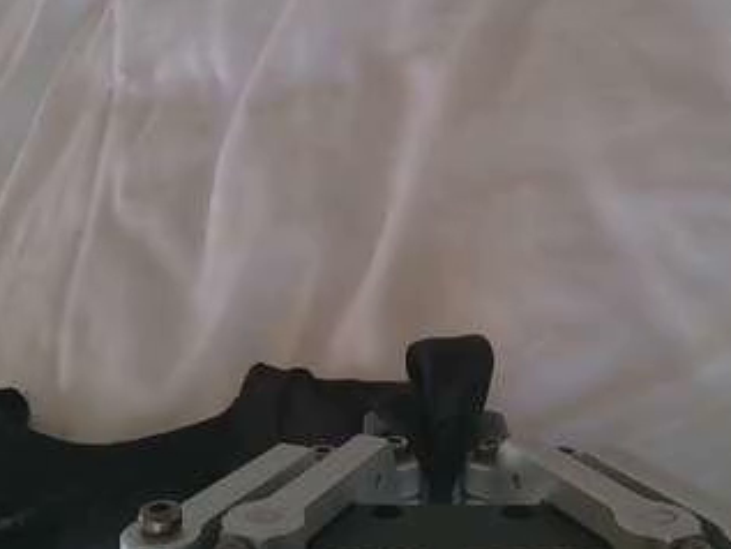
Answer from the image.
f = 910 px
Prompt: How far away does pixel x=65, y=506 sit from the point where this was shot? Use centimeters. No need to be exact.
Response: 32 centimeters

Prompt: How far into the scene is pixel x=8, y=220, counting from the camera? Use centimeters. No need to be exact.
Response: 52 centimeters

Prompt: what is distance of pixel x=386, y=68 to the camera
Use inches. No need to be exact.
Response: 15 inches

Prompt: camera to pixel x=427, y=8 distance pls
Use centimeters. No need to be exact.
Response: 39 centimeters

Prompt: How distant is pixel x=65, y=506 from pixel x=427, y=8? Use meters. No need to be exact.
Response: 0.25 meters

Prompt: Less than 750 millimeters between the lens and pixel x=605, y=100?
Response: Yes

